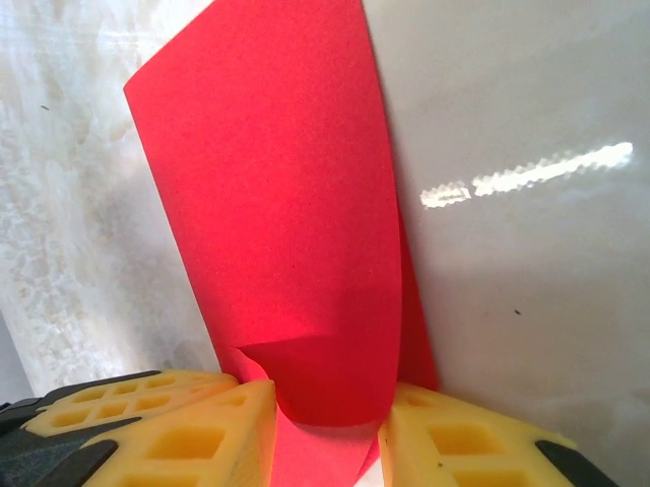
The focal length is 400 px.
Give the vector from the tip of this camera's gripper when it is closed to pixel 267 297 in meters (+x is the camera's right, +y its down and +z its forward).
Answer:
(-0.017, -0.021, 0.022)

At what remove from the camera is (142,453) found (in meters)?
0.061

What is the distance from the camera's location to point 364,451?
0.350ft

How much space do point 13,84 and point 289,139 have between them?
216mm

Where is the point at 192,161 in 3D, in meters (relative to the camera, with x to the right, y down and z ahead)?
(-0.041, -0.026, 0.122)

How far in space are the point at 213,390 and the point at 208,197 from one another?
6.4 cm

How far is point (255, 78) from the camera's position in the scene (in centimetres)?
9.5

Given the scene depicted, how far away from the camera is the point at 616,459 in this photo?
6.6 centimetres

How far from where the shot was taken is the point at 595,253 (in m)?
0.060

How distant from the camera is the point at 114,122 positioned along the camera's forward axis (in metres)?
0.152

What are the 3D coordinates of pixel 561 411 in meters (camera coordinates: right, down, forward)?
(0.042, 0.029, 0.070)

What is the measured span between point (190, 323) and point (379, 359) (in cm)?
9.1

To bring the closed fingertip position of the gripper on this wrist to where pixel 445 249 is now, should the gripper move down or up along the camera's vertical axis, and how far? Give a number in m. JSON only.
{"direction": "up", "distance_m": 0.035}

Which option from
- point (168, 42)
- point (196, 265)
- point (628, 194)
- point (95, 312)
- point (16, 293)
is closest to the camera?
point (628, 194)

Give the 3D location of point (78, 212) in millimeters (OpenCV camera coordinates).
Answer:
(-129, -18, 208)

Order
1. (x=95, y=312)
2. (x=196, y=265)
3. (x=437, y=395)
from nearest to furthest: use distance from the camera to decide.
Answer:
(x=437, y=395) → (x=196, y=265) → (x=95, y=312)

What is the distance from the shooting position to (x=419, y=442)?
6.3cm

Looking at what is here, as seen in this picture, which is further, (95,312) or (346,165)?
(95,312)

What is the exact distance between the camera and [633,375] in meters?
0.061

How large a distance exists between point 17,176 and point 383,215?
29.1 cm

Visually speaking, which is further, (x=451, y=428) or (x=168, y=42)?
(x=168, y=42)

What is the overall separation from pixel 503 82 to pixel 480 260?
30 mm

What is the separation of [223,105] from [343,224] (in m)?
0.047

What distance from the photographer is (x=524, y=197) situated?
0.212 ft

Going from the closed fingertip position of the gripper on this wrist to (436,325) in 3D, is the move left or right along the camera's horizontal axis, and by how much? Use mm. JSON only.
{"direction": "right", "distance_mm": 22}

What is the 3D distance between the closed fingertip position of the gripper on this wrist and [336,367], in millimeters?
12

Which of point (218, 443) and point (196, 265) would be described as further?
point (196, 265)
